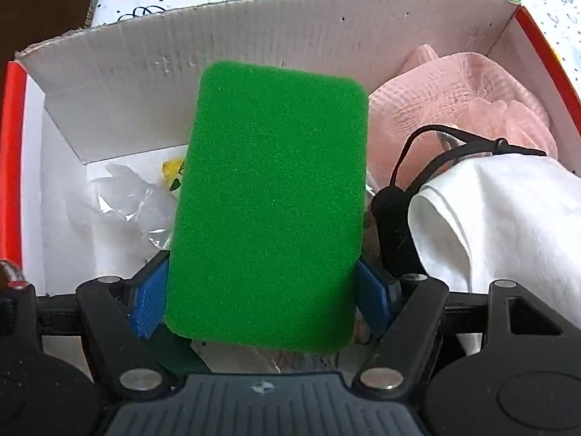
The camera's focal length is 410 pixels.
The photo shows the red-and-white cardboard box at (90, 97), relative to the green sponge, on the left.
The green sponge is the target; the vertical direction the red-and-white cardboard box at (90, 97) needs to travel in the image is down.
the red-and-white cardboard box at (90, 97) is the destination; in depth from the camera, the green sponge goes farther
